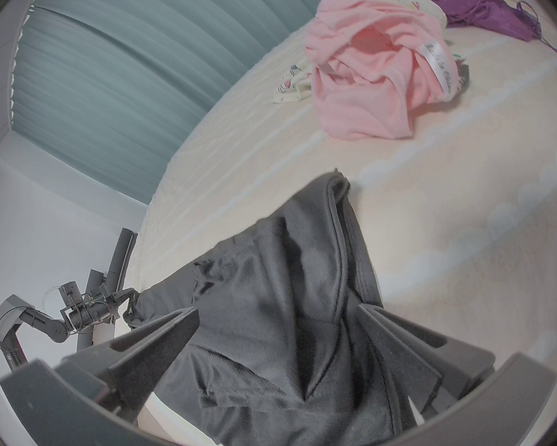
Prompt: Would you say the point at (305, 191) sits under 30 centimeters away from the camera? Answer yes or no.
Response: yes

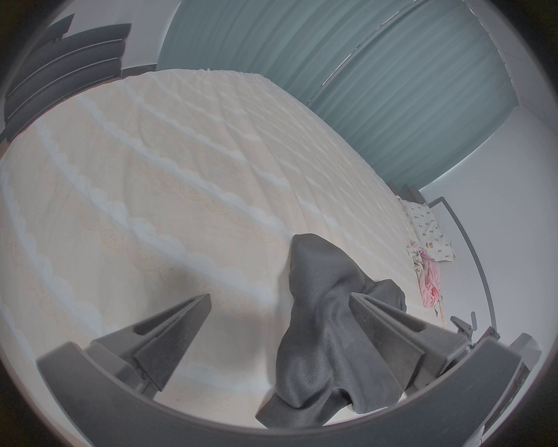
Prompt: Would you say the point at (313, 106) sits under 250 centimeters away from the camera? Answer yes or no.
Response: yes

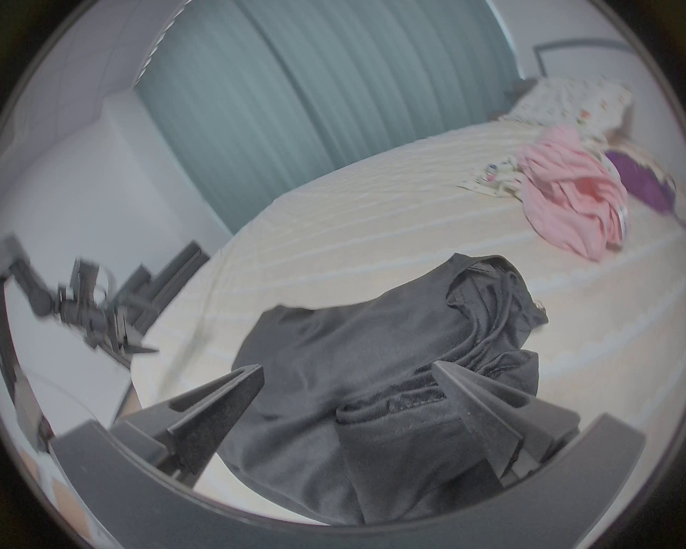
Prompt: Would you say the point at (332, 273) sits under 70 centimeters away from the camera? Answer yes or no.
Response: yes

